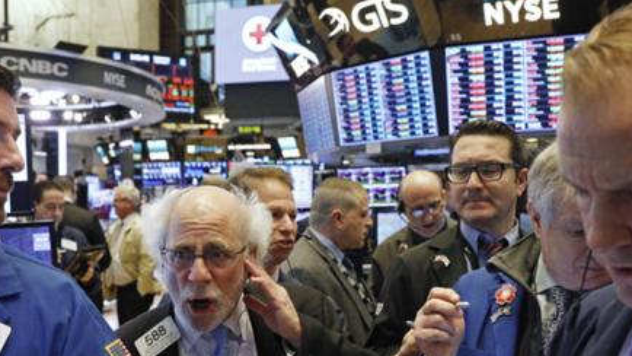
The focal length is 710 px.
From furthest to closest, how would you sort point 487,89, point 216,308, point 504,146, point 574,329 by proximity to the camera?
1. point 487,89
2. point 504,146
3. point 216,308
4. point 574,329

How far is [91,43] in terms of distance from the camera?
1886cm

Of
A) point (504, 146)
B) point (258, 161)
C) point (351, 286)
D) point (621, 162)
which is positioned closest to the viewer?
point (621, 162)

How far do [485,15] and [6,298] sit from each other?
4.91 metres

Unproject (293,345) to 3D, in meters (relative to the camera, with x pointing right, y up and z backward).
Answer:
(-0.06, -0.46, -1.93)

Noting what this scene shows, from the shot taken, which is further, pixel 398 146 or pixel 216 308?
pixel 398 146

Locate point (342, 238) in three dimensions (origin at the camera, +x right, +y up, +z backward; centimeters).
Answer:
(14, -33, -391)

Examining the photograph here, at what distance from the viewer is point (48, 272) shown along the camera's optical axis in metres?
1.58

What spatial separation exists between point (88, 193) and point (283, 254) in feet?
42.9

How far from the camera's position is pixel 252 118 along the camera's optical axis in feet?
44.9

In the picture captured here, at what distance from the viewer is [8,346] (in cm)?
141

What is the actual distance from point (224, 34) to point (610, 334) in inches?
502

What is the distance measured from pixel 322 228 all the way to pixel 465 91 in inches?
104

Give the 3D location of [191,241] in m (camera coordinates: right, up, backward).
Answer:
(-0.34, -0.17, -1.95)

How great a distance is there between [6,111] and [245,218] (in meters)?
0.72

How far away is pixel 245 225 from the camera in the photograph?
2.04 meters

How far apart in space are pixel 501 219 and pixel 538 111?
3.43 m

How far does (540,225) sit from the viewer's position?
5.97ft

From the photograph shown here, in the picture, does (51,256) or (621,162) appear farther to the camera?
(51,256)

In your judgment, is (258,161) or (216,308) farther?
(258,161)

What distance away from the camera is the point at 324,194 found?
401 centimetres

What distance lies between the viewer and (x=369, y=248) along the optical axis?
7183 millimetres

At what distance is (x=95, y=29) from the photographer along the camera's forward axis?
63.2 ft
